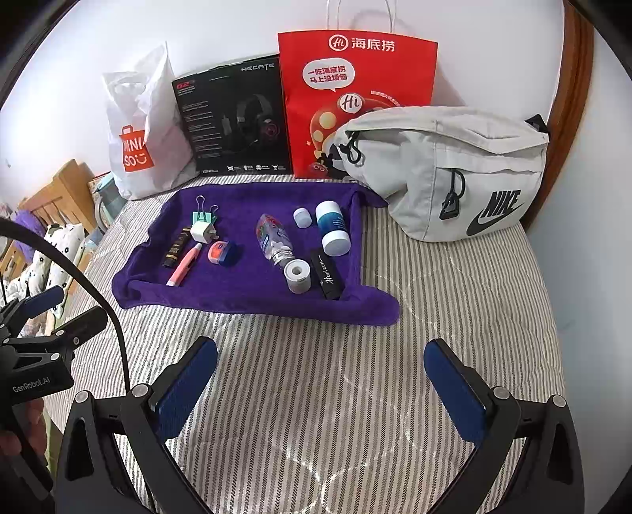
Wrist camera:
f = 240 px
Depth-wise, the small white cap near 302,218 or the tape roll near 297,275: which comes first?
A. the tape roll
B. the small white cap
A
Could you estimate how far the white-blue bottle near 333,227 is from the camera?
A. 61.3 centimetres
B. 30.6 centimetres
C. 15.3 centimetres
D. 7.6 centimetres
B
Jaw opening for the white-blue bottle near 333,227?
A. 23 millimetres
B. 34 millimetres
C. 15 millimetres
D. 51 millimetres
B
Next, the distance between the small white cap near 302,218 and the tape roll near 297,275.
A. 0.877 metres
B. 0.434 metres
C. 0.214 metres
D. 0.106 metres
D
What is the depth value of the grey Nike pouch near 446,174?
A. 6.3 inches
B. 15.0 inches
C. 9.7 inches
C
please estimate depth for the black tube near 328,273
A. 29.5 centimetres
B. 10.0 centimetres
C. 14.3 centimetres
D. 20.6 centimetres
A
